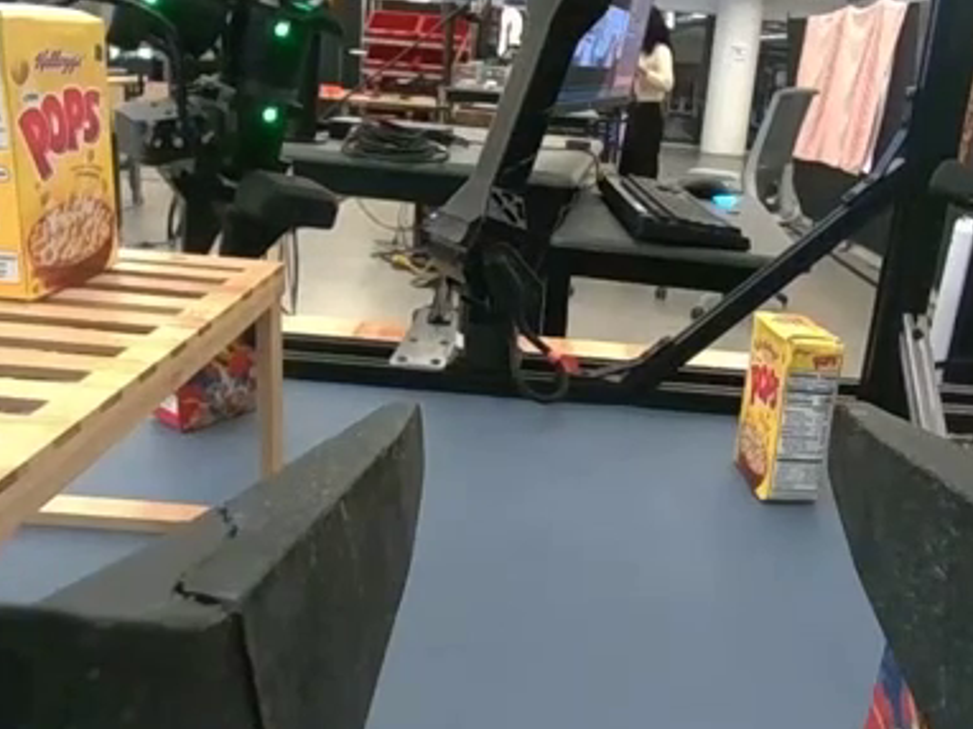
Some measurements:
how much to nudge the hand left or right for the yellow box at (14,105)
Left: 23.2 cm.
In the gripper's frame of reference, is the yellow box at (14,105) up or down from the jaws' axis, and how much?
Up: 1.3 cm.
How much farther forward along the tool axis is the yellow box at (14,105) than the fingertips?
24.3 cm.
